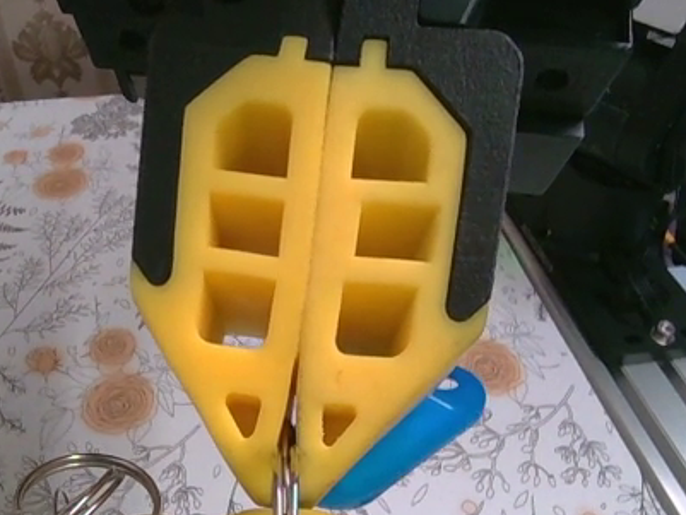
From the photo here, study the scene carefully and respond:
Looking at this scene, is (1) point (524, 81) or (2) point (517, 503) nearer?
(1) point (524, 81)

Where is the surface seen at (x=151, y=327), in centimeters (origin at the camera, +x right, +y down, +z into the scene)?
(-2.7, 1.0, 9.2)

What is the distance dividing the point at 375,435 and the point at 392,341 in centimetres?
1.6

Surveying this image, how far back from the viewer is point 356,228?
3.64 inches

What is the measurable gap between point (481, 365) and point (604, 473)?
8.2cm

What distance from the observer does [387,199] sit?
0.093 meters

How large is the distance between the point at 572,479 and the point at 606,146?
174 millimetres

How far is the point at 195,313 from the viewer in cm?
9.1

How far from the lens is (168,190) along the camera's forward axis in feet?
0.302

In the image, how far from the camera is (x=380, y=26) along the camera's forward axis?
3.72 inches

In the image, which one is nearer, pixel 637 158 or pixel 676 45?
pixel 676 45

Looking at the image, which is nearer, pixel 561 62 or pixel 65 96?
pixel 561 62

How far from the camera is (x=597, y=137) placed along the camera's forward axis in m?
0.375

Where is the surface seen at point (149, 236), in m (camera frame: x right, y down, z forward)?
(-0.027, -0.003, 0.092)

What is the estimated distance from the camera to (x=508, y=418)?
353 mm

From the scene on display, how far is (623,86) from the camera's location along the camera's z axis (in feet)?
1.175

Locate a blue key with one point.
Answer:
(409,438)

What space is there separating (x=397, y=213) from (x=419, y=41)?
24mm
